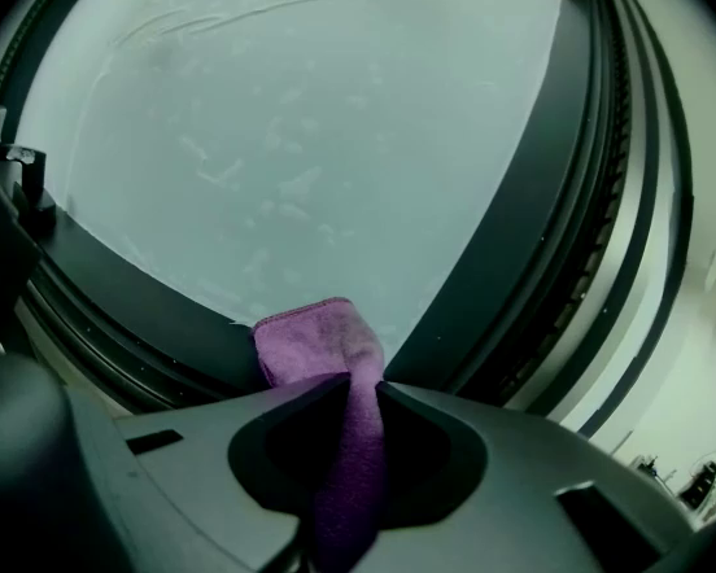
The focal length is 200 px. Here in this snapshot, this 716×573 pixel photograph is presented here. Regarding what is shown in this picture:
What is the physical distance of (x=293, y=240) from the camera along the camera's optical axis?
116mm

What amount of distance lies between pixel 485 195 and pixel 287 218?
0.421ft

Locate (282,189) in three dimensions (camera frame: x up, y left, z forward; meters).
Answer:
(0.056, 0.045, 0.104)

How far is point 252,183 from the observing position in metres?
0.10

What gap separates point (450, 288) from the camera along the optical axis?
0.415ft

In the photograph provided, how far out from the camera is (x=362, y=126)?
0.303ft

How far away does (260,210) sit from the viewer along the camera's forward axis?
10.7 cm

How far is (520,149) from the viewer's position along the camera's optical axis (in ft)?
0.30

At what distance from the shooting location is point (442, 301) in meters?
0.13

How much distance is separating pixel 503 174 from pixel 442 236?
63 millimetres

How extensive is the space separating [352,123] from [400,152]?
0.105 feet

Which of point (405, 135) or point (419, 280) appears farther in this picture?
point (419, 280)

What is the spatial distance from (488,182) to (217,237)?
0.595 feet

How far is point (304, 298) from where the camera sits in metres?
0.13

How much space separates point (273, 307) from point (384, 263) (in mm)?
82

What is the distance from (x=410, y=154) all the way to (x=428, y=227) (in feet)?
0.15

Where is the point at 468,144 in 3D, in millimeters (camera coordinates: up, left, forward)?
(91, -69, 97)

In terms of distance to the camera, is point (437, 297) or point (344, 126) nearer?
point (344, 126)

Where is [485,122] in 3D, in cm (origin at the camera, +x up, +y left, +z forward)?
(10.9, -8.3, 9.1)

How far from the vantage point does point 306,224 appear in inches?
4.43

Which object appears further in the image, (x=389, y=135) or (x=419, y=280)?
(x=419, y=280)
